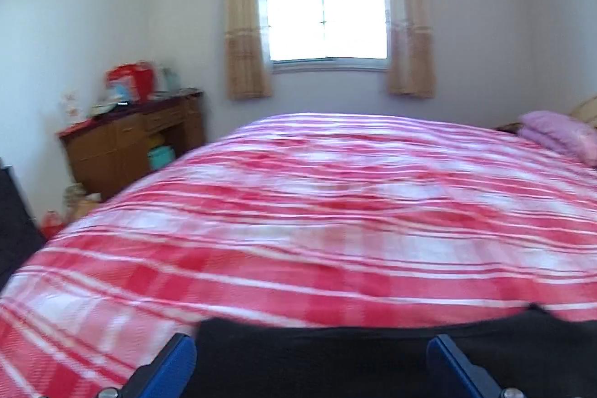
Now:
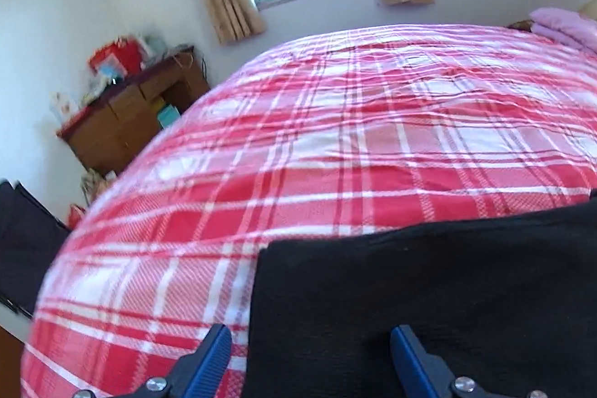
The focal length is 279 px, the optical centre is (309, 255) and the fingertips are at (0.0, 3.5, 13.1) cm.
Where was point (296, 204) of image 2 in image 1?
[242, 286]
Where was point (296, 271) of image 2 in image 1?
[226, 347]
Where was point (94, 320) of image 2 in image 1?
[49, 336]
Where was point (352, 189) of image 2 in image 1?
[293, 282]
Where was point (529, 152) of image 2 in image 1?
[473, 264]
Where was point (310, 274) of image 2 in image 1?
[237, 353]
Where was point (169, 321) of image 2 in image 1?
[112, 359]
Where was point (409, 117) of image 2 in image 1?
[366, 220]
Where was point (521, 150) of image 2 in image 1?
[465, 261]
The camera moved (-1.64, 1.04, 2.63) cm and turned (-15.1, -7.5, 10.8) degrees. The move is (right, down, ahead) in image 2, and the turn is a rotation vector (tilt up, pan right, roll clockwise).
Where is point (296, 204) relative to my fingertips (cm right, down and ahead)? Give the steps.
Same point in image 1: (242, 286)
Lens distortion: too large to triangulate
Depth by eye ≈ 19.7 cm
Right of the camera = (x - centre x) * depth / focal length = (296 - 309) * 19.7 / 279 = -0.9 cm
Down from the camera = (y - centre y) * depth / focal length = (204 - 255) * 19.7 / 279 = -3.6 cm
From the fingertips = (right, down, depth) - fingertips = (-0.9, -3.6, 19.7) - (0.0, 3.5, 13.1) = (-0.9, -7.1, 6.6) cm
If I closed now, would that point be between the fingertips? no
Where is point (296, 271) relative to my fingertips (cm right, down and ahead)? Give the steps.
Same point in image 1: (226, 347)
Lens distortion: too large to triangulate
Depth by eye ≈ 13.8 cm
Right of the camera = (x - centre x) * depth / focal length = (296 - 309) * 13.8 / 279 = -0.6 cm
Down from the camera = (y - centre y) * depth / focal length = (271 - 255) * 13.8 / 279 = 0.8 cm
From the fingertips = (right, down, depth) - fingertips = (-0.6, 0.8, 13.8) - (0.0, 3.5, 13.1) = (-0.6, -2.7, 0.7) cm
If I closed now, would that point be between the fingertips? no
